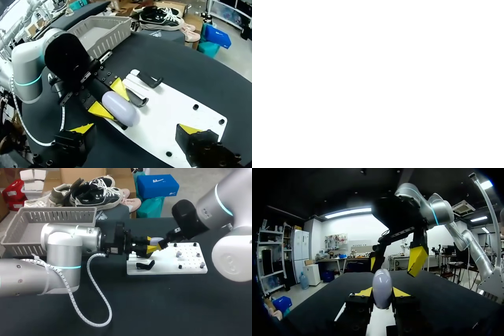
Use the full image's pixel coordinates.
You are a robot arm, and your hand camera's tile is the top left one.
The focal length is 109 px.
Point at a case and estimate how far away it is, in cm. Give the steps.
Location: (119, 108)
Edges: (113, 116), (127, 101)
Size in pixels = sqrt((127 - 113)^2 + (116 - 101)^2) = 21 px
Real size ≈ 2.3 cm
Distance from the camera = focal length * real size / size in pixels = 109 * 2.3 / 21 = 11.9 cm
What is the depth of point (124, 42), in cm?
41.7
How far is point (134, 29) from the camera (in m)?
0.765
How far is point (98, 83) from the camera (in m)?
0.158
